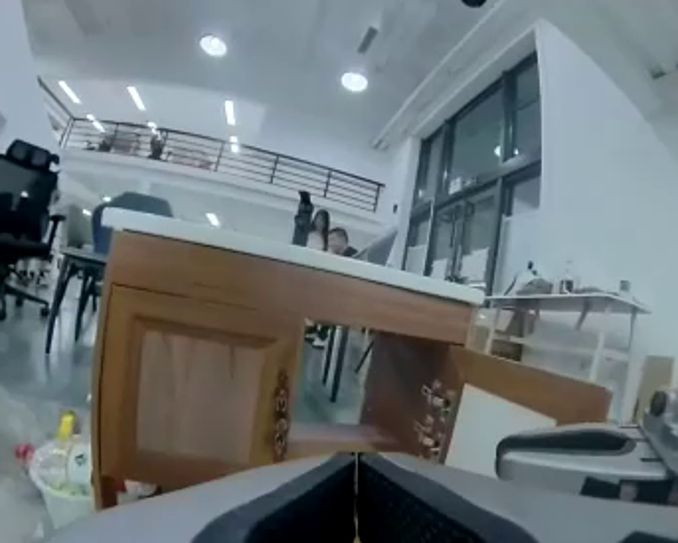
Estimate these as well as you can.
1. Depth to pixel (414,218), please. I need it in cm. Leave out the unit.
576
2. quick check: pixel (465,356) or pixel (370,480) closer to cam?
pixel (370,480)
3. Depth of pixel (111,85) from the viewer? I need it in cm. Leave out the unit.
462
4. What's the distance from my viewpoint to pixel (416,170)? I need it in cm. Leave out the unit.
589
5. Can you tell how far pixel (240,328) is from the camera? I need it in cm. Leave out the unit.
39
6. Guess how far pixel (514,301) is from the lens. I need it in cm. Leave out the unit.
202
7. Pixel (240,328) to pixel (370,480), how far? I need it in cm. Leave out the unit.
33
